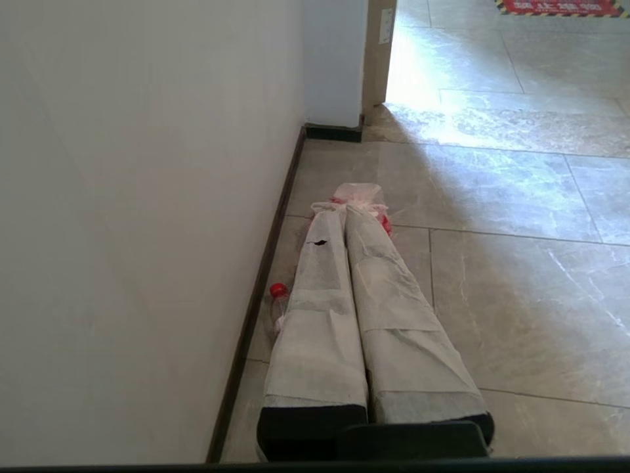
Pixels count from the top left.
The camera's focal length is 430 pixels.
How far off is the surface at <264, 244> from the surface at <519, 366>? Roughly is fine. Tell me briefly.
I'd say 0.56 meters.
Which lies at a shorter distance from the camera: the surface at <264, 244> or the surface at <519, 366>? Tell me briefly.
The surface at <519, 366>, I think.
Quick one: depth of the surface at <309, 21>? Roughly is fine. Tell me briefly.
Maybe 1.12 meters.
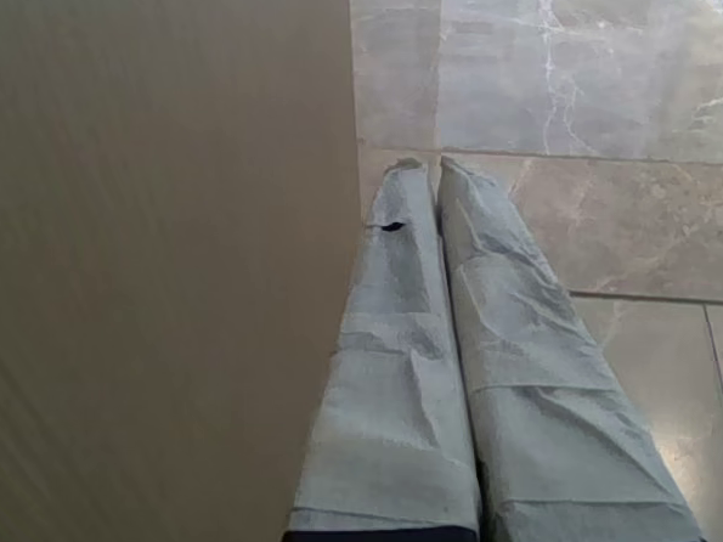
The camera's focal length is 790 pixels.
How far off is the surface at <605, 244> from the surface at <303, 286>? Roughly is fine. Tell me briefly.
I'd say 0.55 meters.
Which lies at a shorter distance from the camera: the surface at <452, 38> or the surface at <295, 325>? Tell me briefly.
The surface at <295, 325>, I think.
Quick one: depth of the surface at <86, 340>? Roughly is fine. Tell me briefly.
Maybe 0.21 meters.
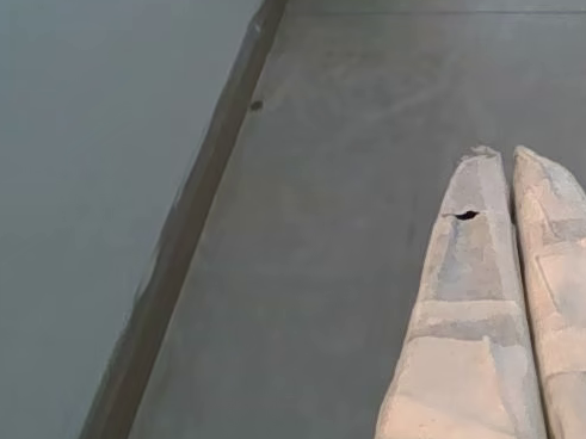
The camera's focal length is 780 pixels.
How far off is the surface at <257, 339> from the surface at <566, 42>? Roughly is fine. Tell me briefly.
I'd say 0.74 meters.
Which lies at a shorter distance from the camera: the surface at <257, 339> or the surface at <229, 147>? Tell me briefly.
The surface at <257, 339>, I think.
Quick one: depth of the surface at <450, 138>? Roughly is fine. Tell me briefly.
Maybe 1.13 meters.
